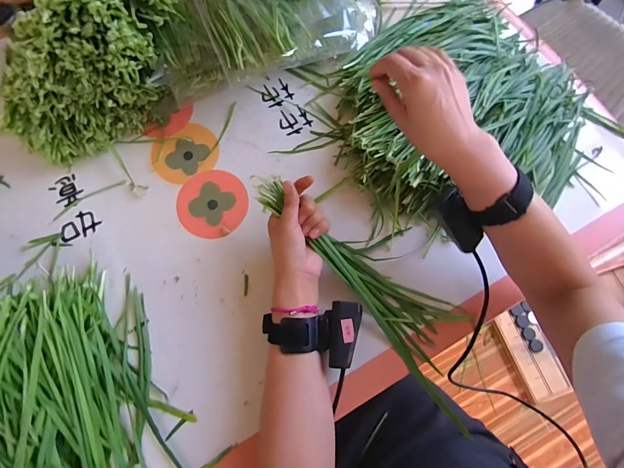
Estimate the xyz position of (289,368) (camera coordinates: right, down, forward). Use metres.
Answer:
(-0.023, 0.137, 0.349)

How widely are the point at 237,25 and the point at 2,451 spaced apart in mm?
516

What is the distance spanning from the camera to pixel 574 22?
3.623 ft

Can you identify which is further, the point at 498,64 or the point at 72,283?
the point at 498,64

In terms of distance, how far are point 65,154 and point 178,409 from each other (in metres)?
0.373

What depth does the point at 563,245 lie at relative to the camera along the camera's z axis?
1.075ft

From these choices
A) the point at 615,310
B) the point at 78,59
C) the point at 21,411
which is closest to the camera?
the point at 615,310

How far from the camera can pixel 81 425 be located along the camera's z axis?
35.7 centimetres

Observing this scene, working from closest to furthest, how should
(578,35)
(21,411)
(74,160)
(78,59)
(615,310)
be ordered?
(615,310) → (21,411) → (78,59) → (74,160) → (578,35)

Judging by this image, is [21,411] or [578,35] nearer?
[21,411]

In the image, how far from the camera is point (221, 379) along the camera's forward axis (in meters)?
0.396

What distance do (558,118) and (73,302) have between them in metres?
0.680

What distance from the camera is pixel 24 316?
36.4 centimetres

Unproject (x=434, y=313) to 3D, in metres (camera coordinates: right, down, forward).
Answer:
(0.148, 0.096, 0.411)

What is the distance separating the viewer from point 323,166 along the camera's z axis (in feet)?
1.578

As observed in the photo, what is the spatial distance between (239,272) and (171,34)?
332 millimetres

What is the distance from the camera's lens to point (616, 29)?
1.068 m

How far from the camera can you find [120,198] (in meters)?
0.473

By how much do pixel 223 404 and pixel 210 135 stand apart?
357 millimetres

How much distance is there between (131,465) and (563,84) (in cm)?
75.7

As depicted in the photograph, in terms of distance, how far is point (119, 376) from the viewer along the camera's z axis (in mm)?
389

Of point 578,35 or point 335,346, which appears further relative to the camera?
point 578,35

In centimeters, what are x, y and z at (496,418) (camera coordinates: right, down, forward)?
(56.1, 56.2, 103.2)
